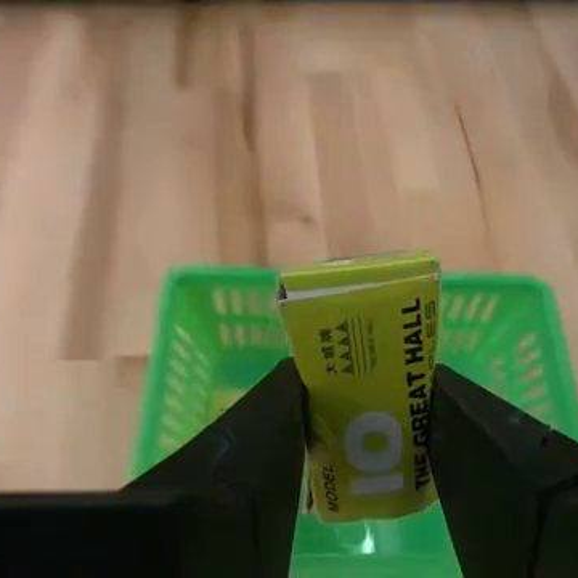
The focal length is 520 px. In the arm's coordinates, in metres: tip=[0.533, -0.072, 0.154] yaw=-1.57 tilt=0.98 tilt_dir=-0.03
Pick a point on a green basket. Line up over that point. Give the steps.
Green basket: at (222, 342)
Going straight down, the gripper lands at: (365, 384)
Gap right in the image ≈ -0.051 m
Gap up in the image ≈ 0.082 m
Image right, in the arm's axes = (cos(yaw), sin(yaw)) = (cos(-1.57), sin(-1.57)) = (0.001, -1.000)
Image up, in the arm's axes = (-sin(yaw), cos(yaw)) = (1.000, 0.001)
Move = gap right · image right + gap up · image up = -0.051 · (0.001, -1.000) + 0.082 · (1.000, 0.001) = (0.082, 0.051) m
New position = tip + move = (0.533, -0.072) + (0.082, 0.051) = (0.615, -0.021) m
Distance to move = √(0.082² + 0.051²) = 0.097 m
Lined up to begin with (within 0.02 m)? 0.097 ≥ 0.02, so no
